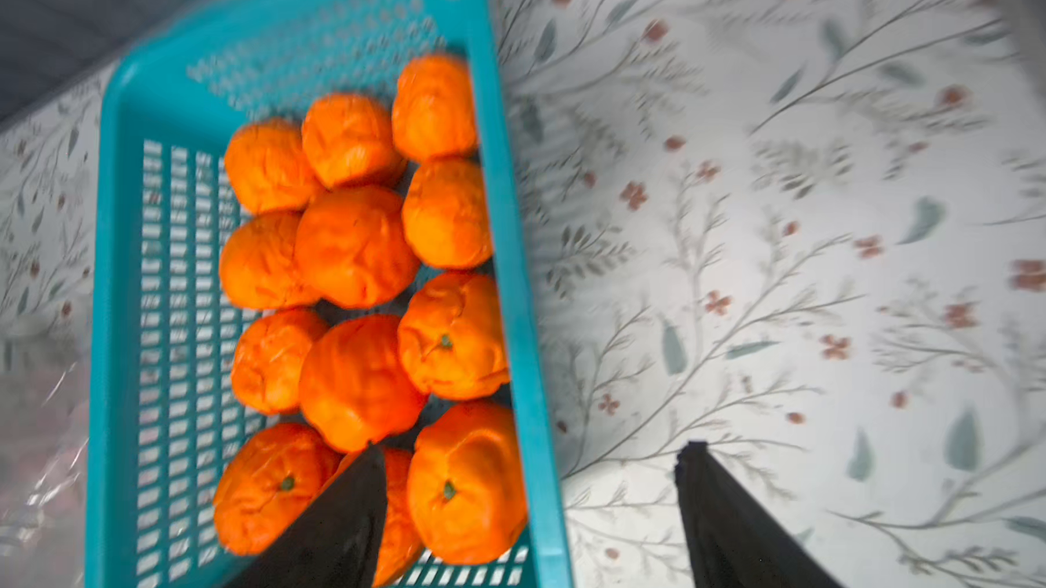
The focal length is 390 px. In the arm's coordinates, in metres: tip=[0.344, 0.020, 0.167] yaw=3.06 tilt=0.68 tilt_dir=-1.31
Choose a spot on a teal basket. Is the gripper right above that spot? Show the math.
Teal basket: at (508, 210)
Where the gripper would land: (608, 380)
Gap right in the picture ≈ -0.031 m
Gap up in the picture ≈ 0.079 m
Picture right, in the arm's axes = (cos(yaw), sin(yaw)) = (cos(3.06), sin(3.06)) = (-0.997, 0.082)
Picture up, in the arm's axes = (-sin(yaw), cos(yaw)) = (-0.082, -0.997)
Move = gap right × picture right + gap up × picture up = -0.031 × (-0.997, 0.082) + 0.079 × (-0.082, -0.997) = (0.024, -0.081) m
Target = tip + move = (0.344, 0.020) + (0.024, -0.081) = (0.368, -0.061) m
Distance to move = √(0.024² + (-0.081)²) = 0.084 m
Lined up (within 0.02 m)? 0.084 ≥ 0.02, so no
